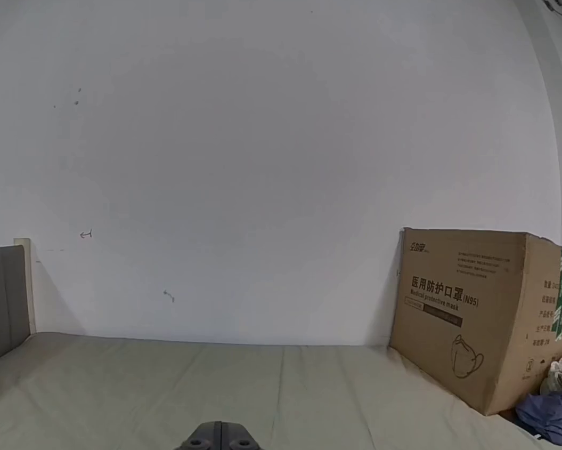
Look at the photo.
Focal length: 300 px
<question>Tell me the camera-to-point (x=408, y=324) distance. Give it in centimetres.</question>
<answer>109.7</answer>
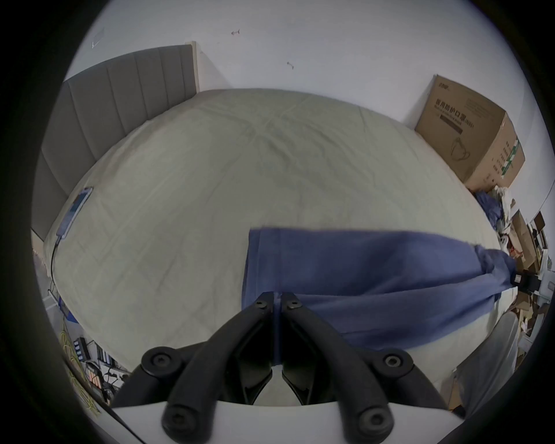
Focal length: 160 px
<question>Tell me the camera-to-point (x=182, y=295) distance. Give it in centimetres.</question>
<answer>13.7</answer>
